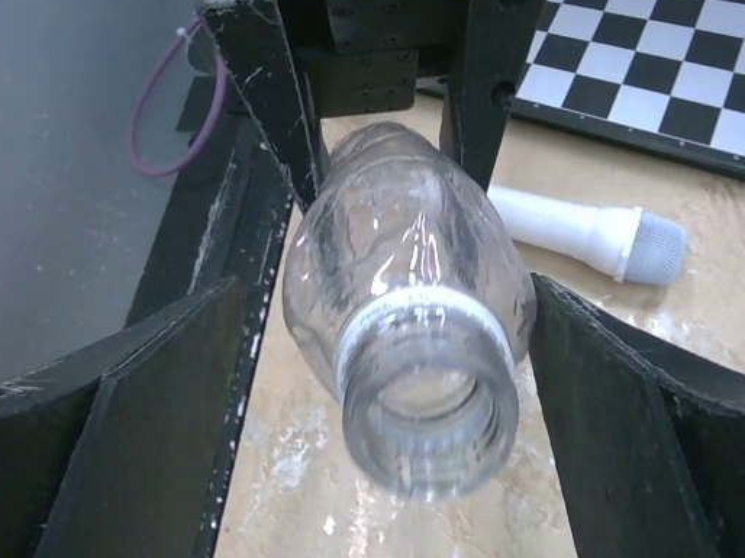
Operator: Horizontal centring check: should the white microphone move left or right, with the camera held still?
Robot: Left
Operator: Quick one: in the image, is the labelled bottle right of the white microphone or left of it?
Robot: Left
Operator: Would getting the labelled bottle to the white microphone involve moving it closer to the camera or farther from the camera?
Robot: Farther
